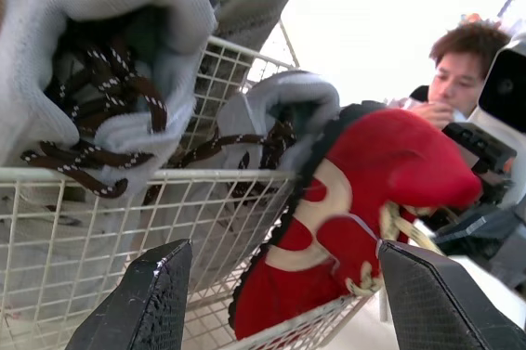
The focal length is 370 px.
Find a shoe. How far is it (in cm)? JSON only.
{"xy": [382, 164], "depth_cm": 16.4}
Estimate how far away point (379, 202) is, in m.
0.164
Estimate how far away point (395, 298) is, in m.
0.094
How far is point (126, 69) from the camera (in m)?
0.115
